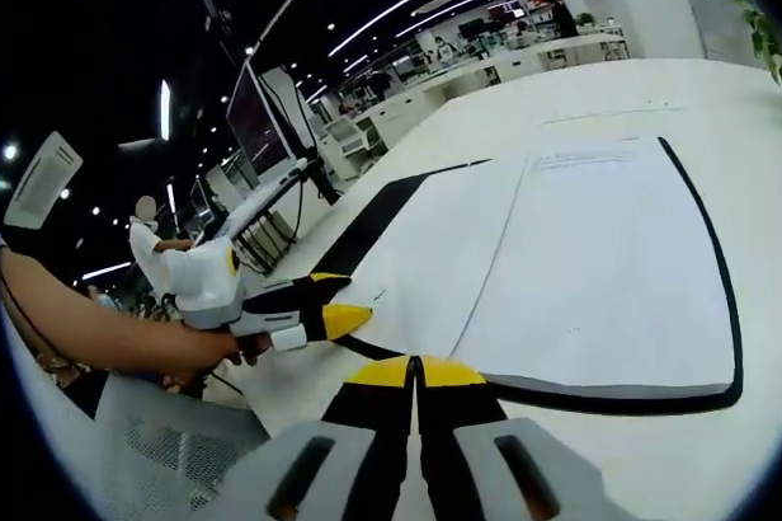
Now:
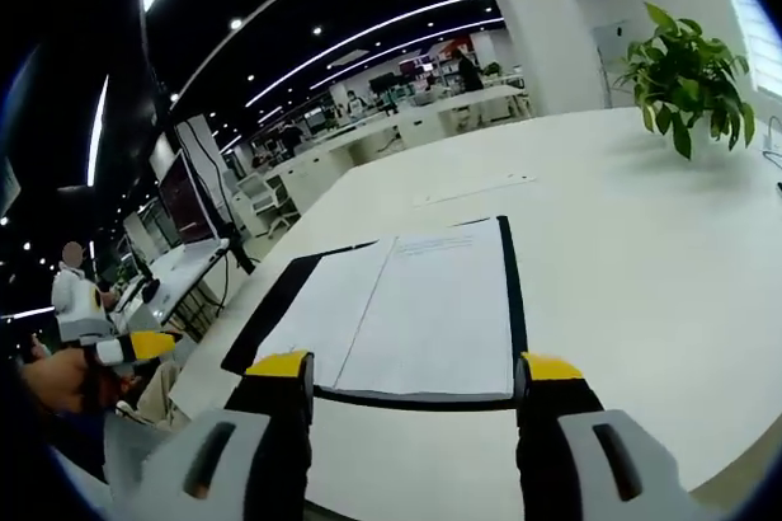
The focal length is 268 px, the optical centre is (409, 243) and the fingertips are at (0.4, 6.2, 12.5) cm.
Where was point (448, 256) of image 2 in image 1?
[610, 171]
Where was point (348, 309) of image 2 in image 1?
[474, 234]
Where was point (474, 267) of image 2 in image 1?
[650, 188]
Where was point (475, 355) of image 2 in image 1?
[688, 319]
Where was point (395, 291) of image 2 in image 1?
[544, 211]
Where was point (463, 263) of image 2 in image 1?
[630, 181]
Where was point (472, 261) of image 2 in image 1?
[641, 180]
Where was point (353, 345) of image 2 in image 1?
[485, 287]
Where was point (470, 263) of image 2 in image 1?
[639, 182]
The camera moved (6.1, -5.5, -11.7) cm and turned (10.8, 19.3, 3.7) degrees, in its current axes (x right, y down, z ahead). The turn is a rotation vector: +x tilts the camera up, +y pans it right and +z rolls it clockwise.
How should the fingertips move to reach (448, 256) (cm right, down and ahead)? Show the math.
In image 1: (610, 171)
Lens distortion: too large to triangulate
Depth ~ 38.6 cm
Right of the camera ~ 5.8 cm
Down from the camera ~ 1.9 cm
From the fingertips = (right, down, depth) - fingertips = (5.8, 1.9, 38.6) - (0.4, 6.2, 12.5) = (5.4, -4.3, 26.1) cm
Would the fingertips close on that exact spot? no
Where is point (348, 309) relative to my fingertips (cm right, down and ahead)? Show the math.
In image 1: (474, 234)
Lens distortion: too large to triangulate
Depth ~ 37.2 cm
Right of the camera ~ -8.7 cm
Down from the camera ~ 9.6 cm
From the fingertips = (right, down, depth) - fingertips = (-8.7, 9.6, 37.2) - (0.4, 6.2, 12.5) = (-9.1, 3.4, 24.7) cm
Would the fingertips close on that exact spot? no
